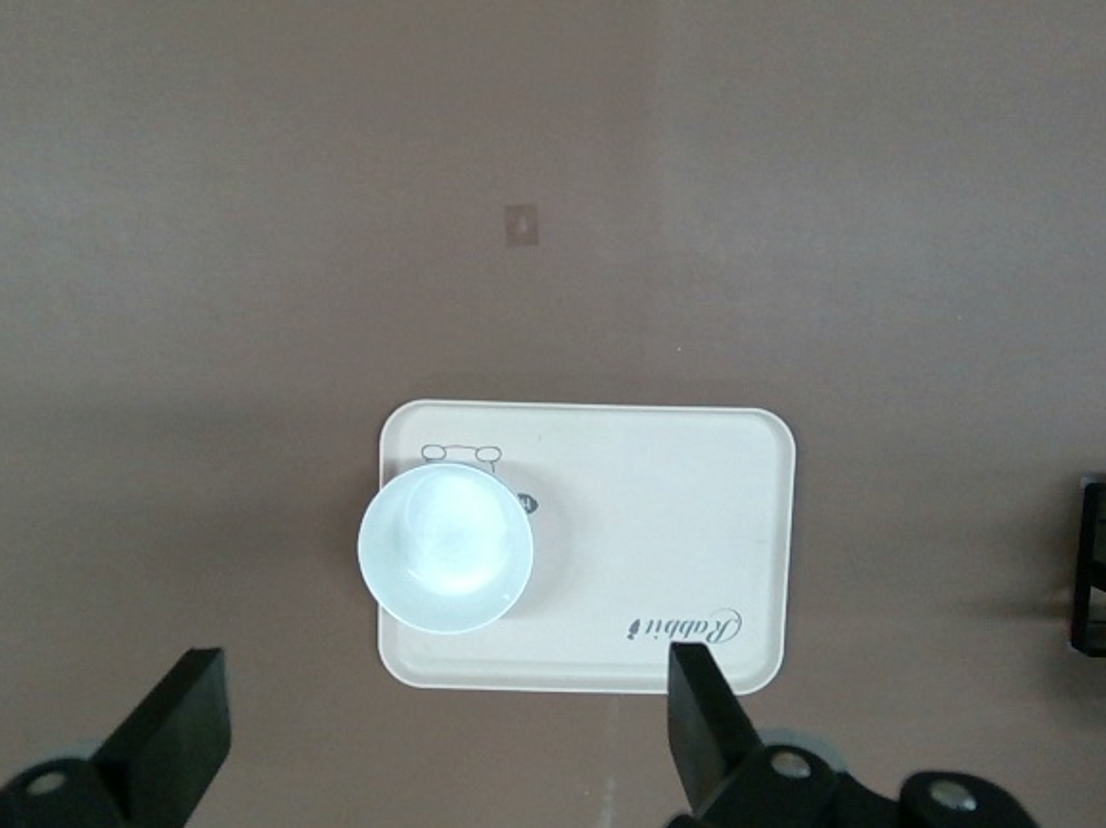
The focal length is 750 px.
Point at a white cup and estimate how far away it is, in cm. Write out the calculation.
Location: (449, 549)
Opposite edges: (359, 550), (531, 550)
Size in the image = 531 - 359 = 172 px
Actual size ~ 11.8 cm
Depth = focal length * actual size / size in the image = 750 * 11.8 / 172 = 51.5 cm
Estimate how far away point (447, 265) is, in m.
0.545
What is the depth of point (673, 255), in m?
0.543
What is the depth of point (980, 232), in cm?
54.0
